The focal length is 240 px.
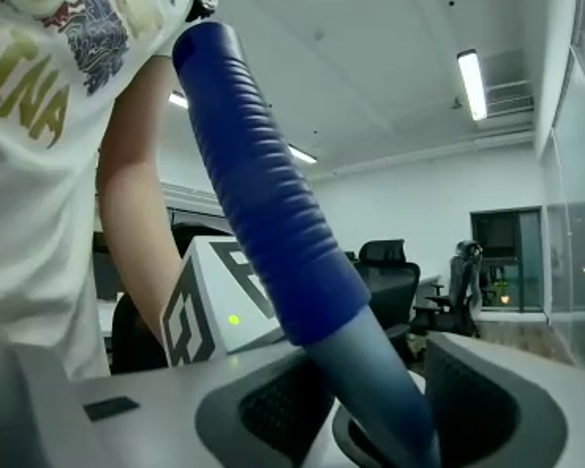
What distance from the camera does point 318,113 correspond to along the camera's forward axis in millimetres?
3831

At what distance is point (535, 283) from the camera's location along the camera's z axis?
2485mm

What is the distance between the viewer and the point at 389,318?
1.342 meters

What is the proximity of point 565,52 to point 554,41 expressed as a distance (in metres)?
0.261

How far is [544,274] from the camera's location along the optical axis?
7.517ft

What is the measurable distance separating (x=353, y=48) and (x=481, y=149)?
2647mm

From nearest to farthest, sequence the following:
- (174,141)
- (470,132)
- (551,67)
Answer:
(551,67), (470,132), (174,141)

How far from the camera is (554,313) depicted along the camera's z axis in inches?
70.42

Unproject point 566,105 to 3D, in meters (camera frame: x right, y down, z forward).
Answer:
(2.101, -1.070, 0.908)

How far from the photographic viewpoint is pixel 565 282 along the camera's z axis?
4.711 ft

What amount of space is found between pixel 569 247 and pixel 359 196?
12.328 feet

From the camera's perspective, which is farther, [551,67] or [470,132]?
[470,132]

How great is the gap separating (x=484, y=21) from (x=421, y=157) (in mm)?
2397

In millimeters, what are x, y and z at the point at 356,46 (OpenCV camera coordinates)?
(635, -2346, 2426)

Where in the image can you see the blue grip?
(263, 193)

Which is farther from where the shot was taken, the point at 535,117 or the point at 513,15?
the point at 535,117

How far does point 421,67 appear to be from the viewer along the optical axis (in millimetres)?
2473

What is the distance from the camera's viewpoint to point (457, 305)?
168.9 cm
